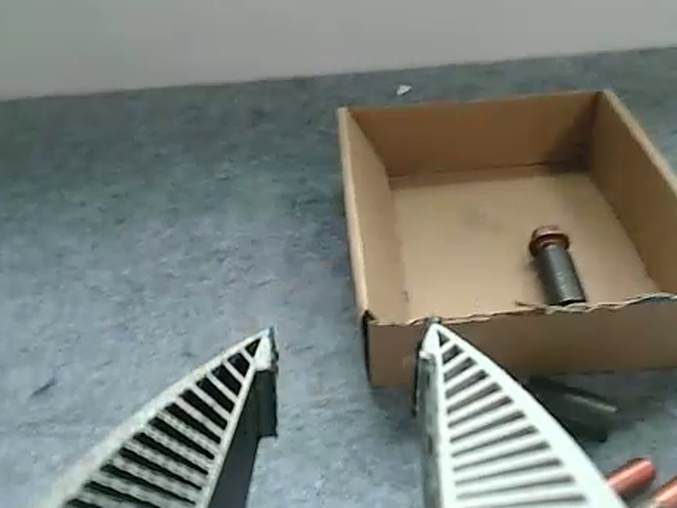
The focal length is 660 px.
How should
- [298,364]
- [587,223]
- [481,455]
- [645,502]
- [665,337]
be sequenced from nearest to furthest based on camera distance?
1. [481,455]
2. [645,502]
3. [665,337]
4. [298,364]
5. [587,223]

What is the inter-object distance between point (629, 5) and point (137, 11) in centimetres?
34.6

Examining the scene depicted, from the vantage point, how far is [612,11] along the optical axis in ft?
1.57

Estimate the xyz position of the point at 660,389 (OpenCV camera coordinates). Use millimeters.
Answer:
(137, 58, 291)

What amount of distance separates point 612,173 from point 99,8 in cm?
35.2

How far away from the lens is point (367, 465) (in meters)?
0.27

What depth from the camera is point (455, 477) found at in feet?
0.30

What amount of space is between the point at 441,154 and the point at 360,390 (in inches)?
6.32

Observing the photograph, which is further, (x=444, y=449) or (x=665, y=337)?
(x=665, y=337)

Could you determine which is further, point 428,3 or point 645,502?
point 428,3

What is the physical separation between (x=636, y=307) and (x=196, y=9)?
0.35 meters

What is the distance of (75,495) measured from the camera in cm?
8.5

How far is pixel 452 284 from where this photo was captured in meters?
0.34

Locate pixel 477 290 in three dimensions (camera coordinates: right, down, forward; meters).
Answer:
(0.069, 0.018, 0.334)

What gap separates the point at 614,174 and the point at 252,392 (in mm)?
307

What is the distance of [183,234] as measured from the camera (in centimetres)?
38.0

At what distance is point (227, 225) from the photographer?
15.12 inches

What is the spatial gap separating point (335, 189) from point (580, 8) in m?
0.23

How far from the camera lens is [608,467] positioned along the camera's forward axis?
10.53 inches

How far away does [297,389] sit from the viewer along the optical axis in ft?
0.99

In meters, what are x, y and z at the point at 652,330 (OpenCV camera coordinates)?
(0.127, 0.031, 0.276)

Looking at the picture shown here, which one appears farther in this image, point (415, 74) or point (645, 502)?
point (415, 74)

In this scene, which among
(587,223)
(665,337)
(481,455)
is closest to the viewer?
(481,455)
